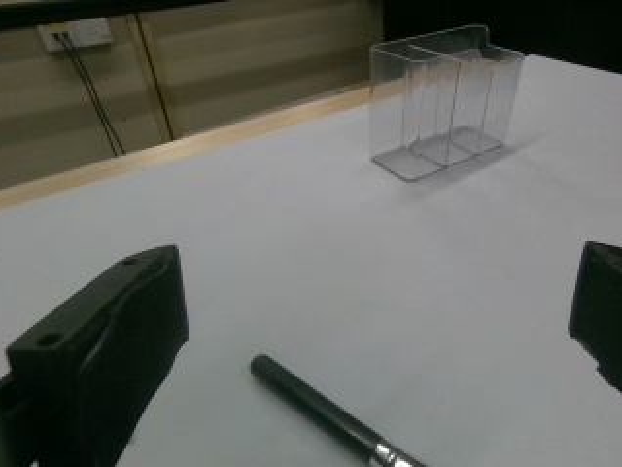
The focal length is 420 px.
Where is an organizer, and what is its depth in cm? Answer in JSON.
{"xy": [444, 76], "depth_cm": 31.8}
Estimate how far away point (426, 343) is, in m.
0.226
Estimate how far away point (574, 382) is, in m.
0.204
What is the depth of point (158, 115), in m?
1.399
